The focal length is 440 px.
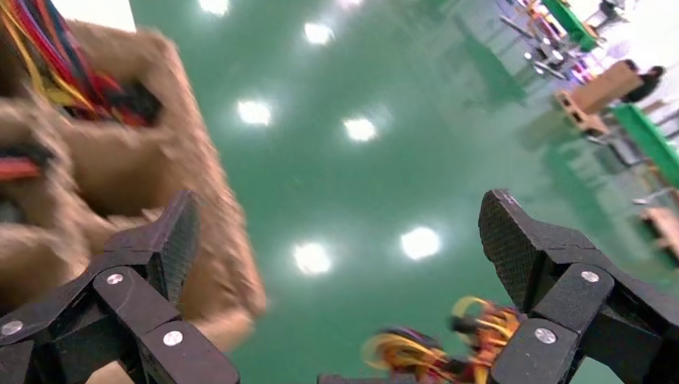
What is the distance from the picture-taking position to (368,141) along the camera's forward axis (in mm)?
2171

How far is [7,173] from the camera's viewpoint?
26.3 centimetres

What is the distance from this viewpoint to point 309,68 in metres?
2.179

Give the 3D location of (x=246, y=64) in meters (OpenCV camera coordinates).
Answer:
(-0.406, -0.554, 1.868)

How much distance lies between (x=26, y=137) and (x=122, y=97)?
3.28 inches

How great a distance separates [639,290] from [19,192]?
0.350 meters

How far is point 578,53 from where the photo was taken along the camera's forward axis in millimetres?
4944

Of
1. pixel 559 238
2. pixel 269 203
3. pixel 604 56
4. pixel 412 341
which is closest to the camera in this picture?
pixel 559 238

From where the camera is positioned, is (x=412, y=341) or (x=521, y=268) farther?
(x=412, y=341)

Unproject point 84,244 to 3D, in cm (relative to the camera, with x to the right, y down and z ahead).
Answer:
(-16.8, 3.4, 27.9)

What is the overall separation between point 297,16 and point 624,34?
13.856 ft

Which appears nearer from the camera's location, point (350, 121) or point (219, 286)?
point (219, 286)

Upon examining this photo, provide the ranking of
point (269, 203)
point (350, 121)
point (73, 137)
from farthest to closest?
1. point (350, 121)
2. point (269, 203)
3. point (73, 137)

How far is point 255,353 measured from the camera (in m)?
1.213

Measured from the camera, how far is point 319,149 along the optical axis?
1.888 meters

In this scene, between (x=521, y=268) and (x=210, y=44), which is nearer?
(x=521, y=268)

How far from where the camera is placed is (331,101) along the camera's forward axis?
215.1 centimetres

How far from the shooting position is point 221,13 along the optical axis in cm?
194.1

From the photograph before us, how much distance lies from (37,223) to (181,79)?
0.160m

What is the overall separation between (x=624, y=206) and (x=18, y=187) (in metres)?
4.659

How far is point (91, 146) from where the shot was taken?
315mm

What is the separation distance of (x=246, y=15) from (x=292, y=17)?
34.6 cm

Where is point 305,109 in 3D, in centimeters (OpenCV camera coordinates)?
(-15.6, -37.3, 197.8)
